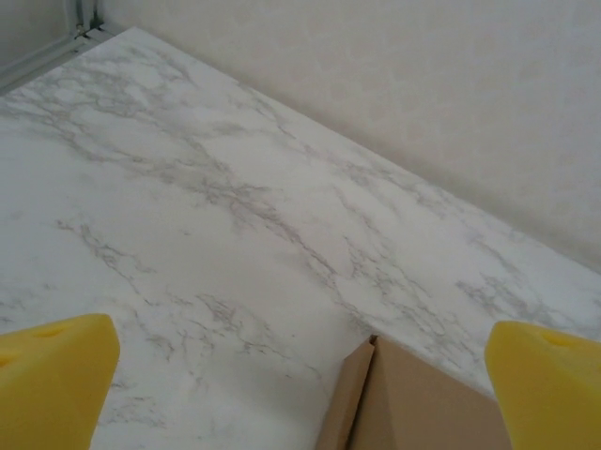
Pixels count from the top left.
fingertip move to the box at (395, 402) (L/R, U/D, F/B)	right by 6.3cm, down by 15.7cm, forward by 9.0cm
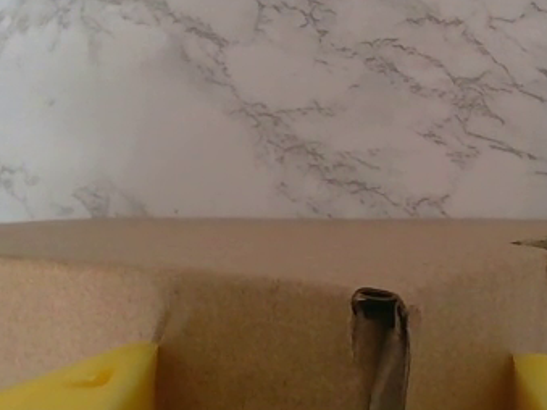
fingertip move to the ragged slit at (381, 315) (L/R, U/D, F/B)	right by 0.5cm, up by 2.3cm, back by 1.2cm
